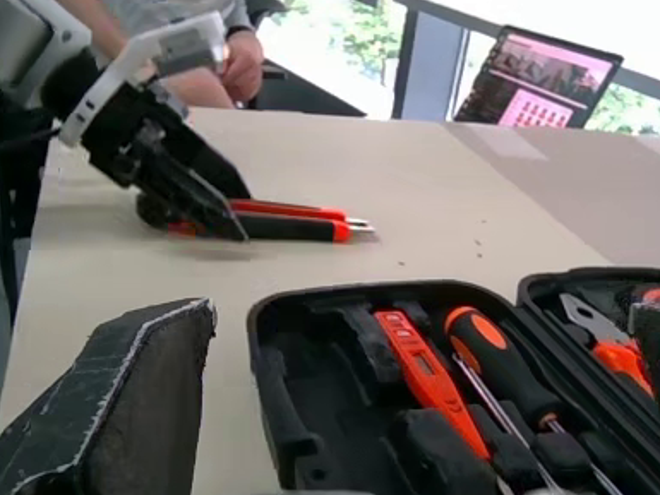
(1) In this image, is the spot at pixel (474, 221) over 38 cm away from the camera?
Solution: Yes.
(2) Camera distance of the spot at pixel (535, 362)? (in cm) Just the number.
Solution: 30.8
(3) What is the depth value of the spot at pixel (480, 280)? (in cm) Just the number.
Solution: 42.7
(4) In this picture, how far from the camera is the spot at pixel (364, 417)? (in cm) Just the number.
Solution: 28.4
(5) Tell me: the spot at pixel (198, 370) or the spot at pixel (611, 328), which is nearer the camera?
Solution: spot at pixel (198, 370)
